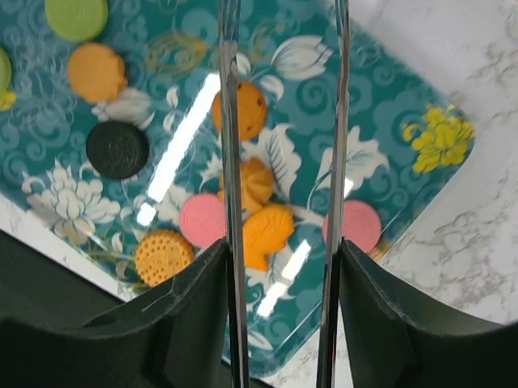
After rotating the picture a whole turn, is the orange flower cookie @ (165, 252) on the right or left of the pink cookie @ (361, 219)?
left
If we want the pink cookie @ (361, 219) and the orange flower cookie @ (165, 252) less likely to touch, which way should the pink cookie @ (361, 219) be nudged sideways in the picture, left or right?
right
